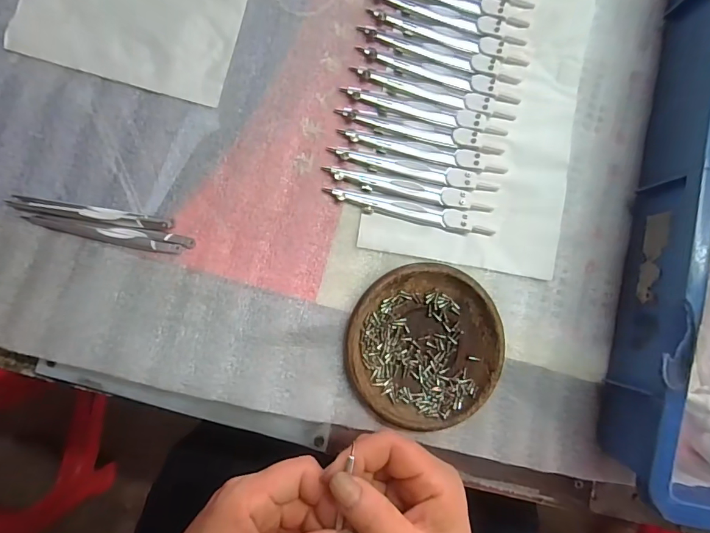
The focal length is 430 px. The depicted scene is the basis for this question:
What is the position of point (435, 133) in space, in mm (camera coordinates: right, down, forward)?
(61, -102, 330)

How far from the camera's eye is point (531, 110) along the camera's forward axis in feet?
1.113

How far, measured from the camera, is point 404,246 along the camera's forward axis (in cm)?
32.3

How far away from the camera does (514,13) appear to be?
1.116 ft

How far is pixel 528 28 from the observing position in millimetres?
343

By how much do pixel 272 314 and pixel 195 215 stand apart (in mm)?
91

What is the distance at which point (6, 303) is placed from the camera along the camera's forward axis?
0.286 m

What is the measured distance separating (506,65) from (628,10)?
115mm

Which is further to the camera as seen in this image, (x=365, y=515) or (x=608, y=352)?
(x=608, y=352)

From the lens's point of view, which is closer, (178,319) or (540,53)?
(178,319)

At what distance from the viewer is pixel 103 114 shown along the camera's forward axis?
1.020 feet

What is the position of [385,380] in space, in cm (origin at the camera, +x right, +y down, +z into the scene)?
(2.2, 8.2, 31.0)

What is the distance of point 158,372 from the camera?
0.282 meters

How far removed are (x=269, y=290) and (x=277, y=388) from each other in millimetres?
68

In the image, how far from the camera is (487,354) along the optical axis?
31.3 centimetres

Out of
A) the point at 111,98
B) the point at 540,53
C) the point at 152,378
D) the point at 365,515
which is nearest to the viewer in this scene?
the point at 365,515

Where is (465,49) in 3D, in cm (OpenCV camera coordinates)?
(8.6, -16.9, 33.6)

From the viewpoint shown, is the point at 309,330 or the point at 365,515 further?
the point at 309,330

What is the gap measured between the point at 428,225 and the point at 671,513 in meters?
0.231

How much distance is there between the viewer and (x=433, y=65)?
336 millimetres

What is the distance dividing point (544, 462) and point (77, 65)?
44.7cm

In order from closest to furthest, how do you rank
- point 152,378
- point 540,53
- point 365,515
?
point 365,515, point 152,378, point 540,53

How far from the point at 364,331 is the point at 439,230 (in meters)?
0.095
